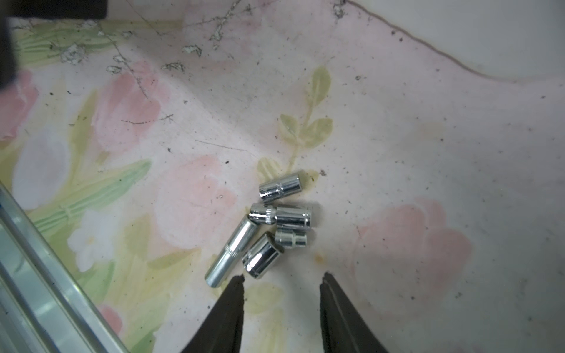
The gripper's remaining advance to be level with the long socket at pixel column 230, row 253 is 0.026 m.
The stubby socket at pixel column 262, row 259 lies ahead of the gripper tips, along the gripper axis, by 0.019 m.
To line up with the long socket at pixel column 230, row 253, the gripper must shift left.
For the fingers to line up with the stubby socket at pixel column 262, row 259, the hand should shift 0.011 m to the left.
